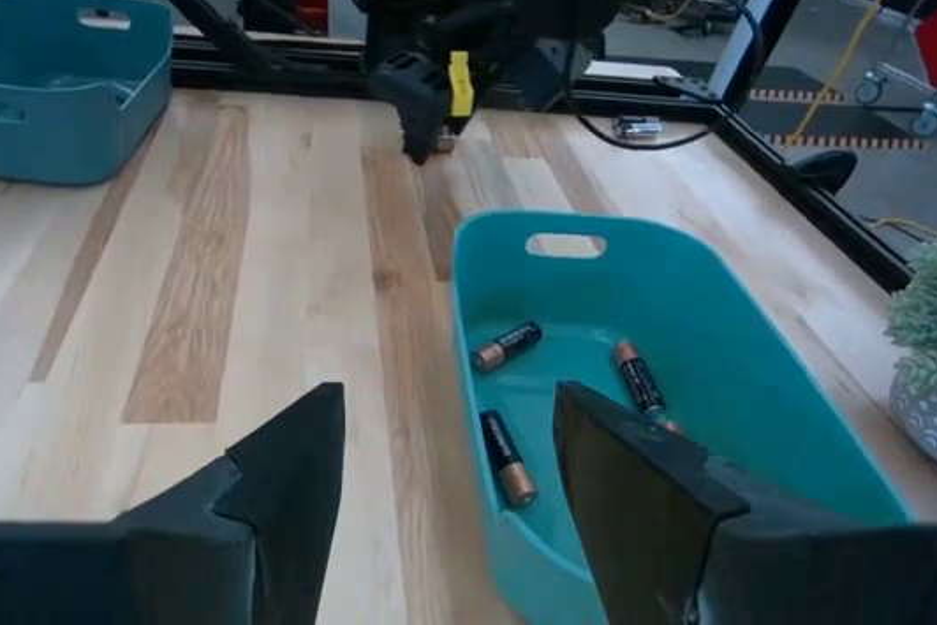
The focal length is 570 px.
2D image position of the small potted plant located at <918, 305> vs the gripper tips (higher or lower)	higher
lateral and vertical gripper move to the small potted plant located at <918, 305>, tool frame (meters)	0.274 right, then 0.049 down
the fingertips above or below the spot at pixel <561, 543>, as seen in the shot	above
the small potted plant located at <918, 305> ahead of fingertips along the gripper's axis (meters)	0.192
